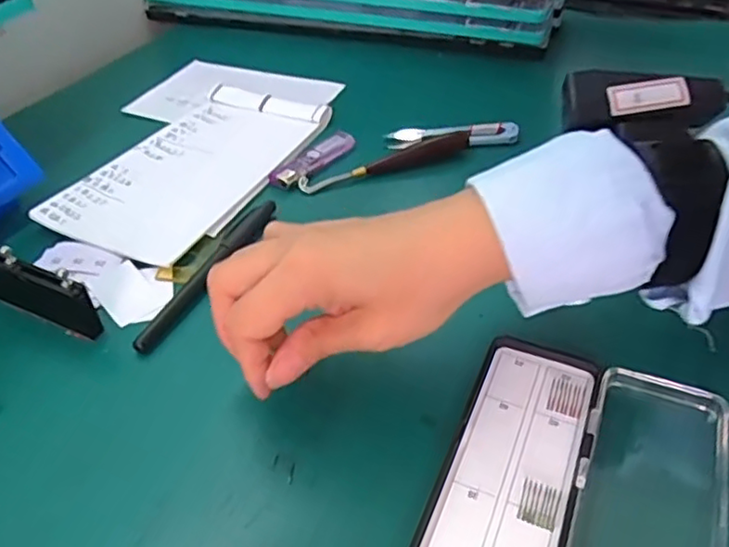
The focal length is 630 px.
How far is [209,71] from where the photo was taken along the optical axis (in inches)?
24.08

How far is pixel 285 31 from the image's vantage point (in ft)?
2.22

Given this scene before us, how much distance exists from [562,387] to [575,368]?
0.01 meters

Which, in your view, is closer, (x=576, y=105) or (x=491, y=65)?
(x=576, y=105)

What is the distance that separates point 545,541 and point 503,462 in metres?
0.04

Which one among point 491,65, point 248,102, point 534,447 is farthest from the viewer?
point 491,65

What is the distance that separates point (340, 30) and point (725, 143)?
465 millimetres

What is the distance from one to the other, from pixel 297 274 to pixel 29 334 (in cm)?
18.6

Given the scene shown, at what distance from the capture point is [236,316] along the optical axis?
27.2 centimetres

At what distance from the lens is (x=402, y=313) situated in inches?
10.52

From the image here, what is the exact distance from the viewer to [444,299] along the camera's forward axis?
0.27 meters

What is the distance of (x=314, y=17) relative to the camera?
0.66m

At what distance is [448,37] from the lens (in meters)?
0.62

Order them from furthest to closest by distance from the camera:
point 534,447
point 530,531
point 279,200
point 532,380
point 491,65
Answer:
1. point 491,65
2. point 279,200
3. point 532,380
4. point 534,447
5. point 530,531

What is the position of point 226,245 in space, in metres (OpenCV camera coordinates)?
(-0.086, -0.018, 0.395)

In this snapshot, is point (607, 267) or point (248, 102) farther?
point (248, 102)

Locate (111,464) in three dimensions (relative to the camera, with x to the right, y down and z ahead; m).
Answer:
(-0.118, 0.089, 0.296)

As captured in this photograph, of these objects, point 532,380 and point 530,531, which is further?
point 532,380

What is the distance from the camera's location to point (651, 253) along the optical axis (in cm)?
26.0

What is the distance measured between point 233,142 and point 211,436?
0.915 ft

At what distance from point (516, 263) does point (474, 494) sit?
9.9cm

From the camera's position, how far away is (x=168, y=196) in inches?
18.11

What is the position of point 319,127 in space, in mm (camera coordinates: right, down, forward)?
(-37, -119, 515)
